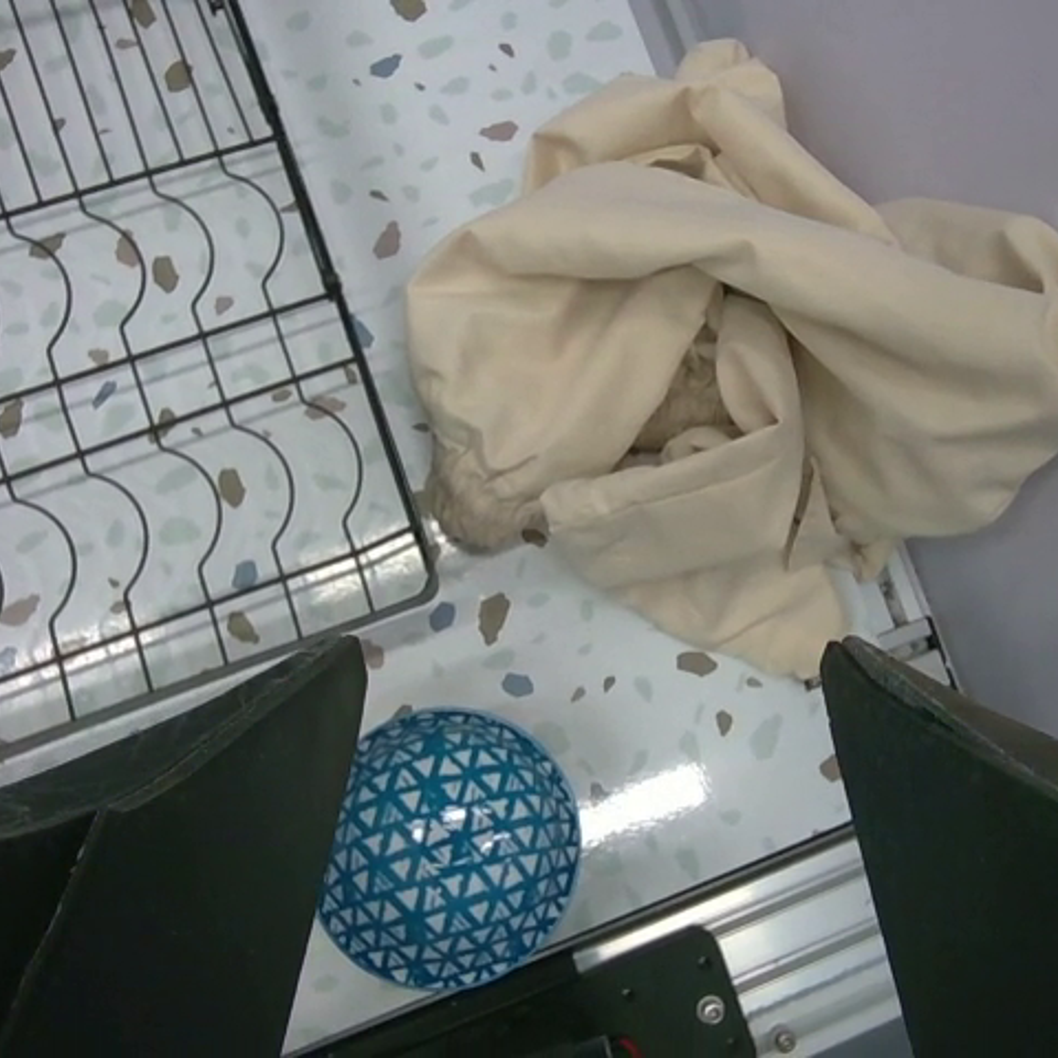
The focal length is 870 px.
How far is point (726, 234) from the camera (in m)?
0.33
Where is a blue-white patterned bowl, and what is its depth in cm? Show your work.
Position in the image: (452, 845)
Endpoints: (423, 989), (490, 715)
Apparent span = √((490 − 423)² + (989 − 715)²) = 282 px
Real span ≈ 11.6 cm
Depth = focal length × real span / apparent span = 870 × 11.6 / 282 = 35.8 cm
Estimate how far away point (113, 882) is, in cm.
7.3
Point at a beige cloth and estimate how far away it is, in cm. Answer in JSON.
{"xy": [757, 417], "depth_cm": 36.3}
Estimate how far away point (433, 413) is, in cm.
39.7
